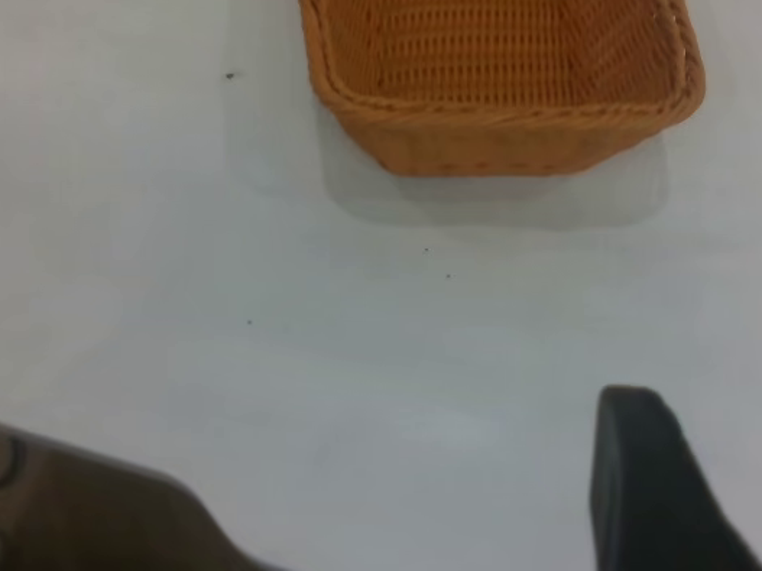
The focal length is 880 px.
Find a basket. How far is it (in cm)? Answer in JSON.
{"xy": [496, 28], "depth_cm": 55.8}
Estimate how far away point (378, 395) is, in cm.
44.1
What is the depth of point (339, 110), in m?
0.415
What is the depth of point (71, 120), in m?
0.523
